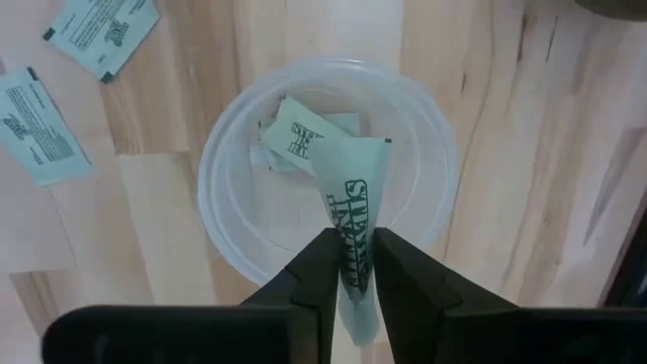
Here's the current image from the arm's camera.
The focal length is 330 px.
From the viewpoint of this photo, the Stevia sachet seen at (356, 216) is 9.8 cm away.
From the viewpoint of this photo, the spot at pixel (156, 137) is 19.9 cm away.
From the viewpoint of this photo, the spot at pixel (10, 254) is 21.4 cm away.
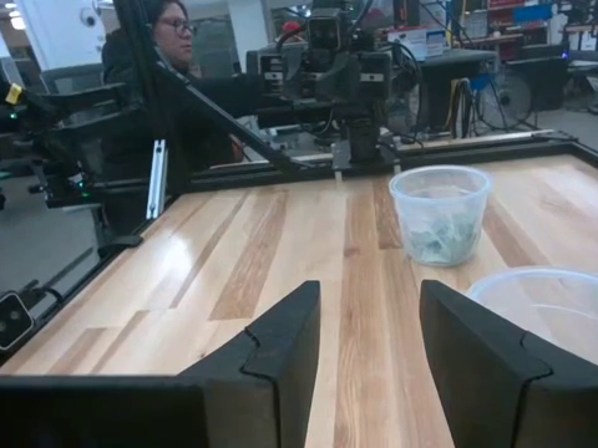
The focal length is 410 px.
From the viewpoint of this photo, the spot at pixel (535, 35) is 367.9 cm away.
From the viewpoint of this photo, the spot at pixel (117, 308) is 46.4 cm away.
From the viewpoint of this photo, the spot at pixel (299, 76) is 55.4 cm away.
